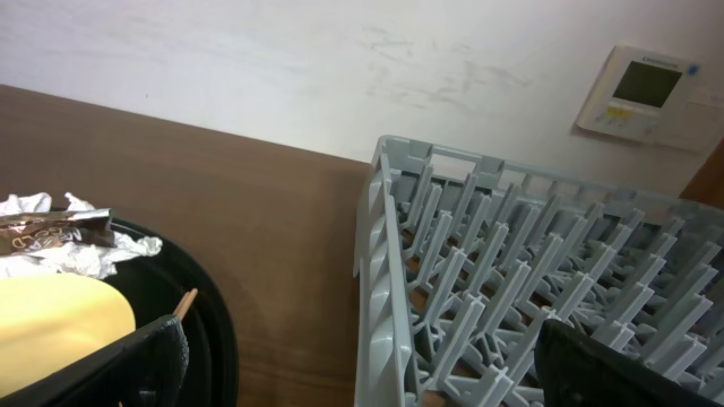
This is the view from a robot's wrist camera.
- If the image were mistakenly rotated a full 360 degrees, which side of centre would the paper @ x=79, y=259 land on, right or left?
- left
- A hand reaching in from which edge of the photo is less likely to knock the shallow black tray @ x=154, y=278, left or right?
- right
